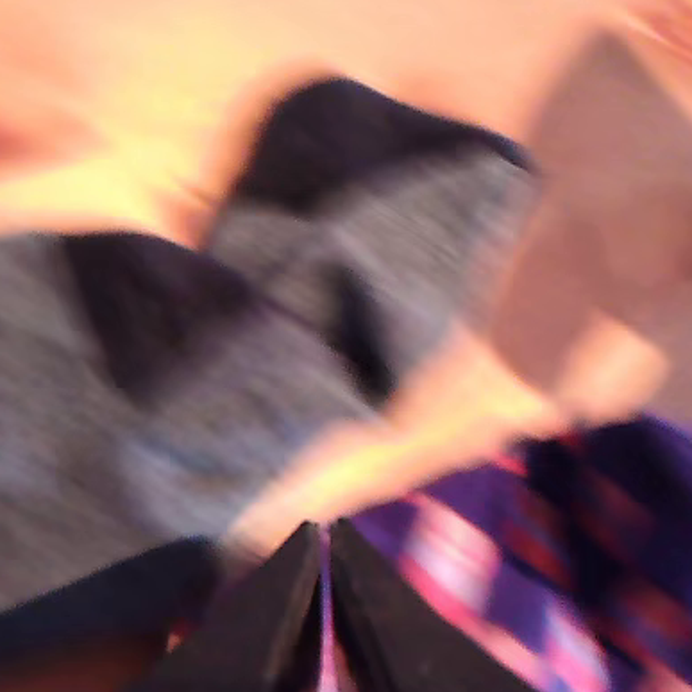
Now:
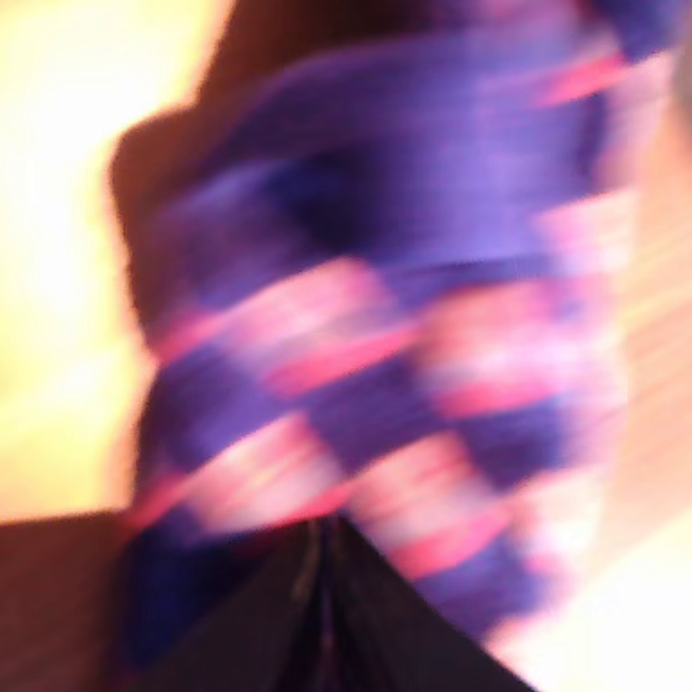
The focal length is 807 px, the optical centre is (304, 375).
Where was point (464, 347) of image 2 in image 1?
out of view
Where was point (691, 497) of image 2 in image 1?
out of view
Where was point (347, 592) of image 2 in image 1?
on the gripper
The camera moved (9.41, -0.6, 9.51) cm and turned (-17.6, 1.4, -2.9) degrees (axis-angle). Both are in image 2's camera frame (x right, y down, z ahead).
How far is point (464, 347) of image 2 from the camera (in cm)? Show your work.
Match in image 1: out of view, so can't triangulate
Depth by eye ≈ 12.3 cm
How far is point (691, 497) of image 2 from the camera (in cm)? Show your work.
Match in image 1: out of view, so can't triangulate
Depth by eye ≈ 19.2 cm
